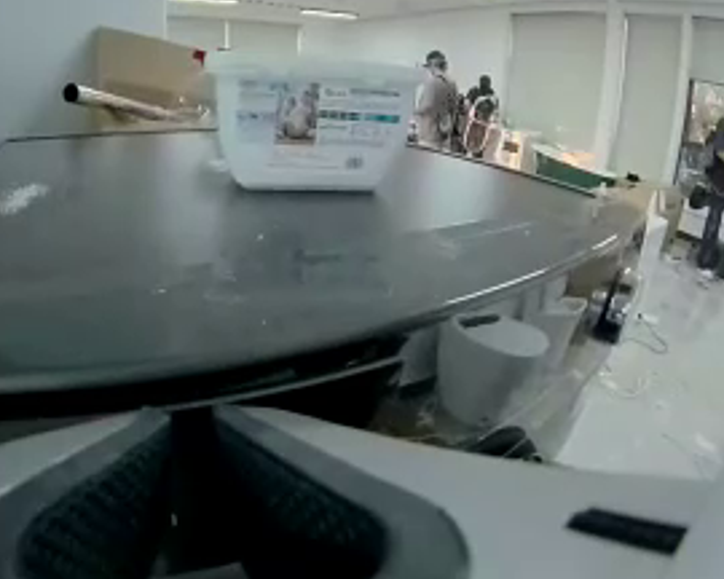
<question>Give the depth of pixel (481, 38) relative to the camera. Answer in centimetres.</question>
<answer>489.8</answer>
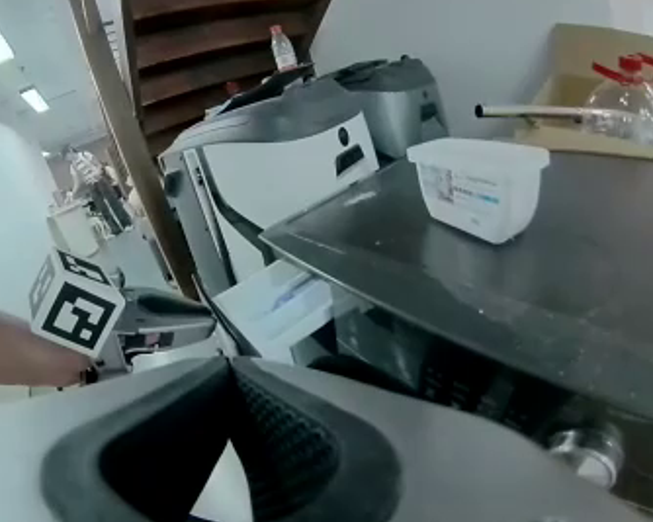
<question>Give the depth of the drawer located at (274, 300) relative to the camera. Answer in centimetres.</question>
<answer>43.1</answer>
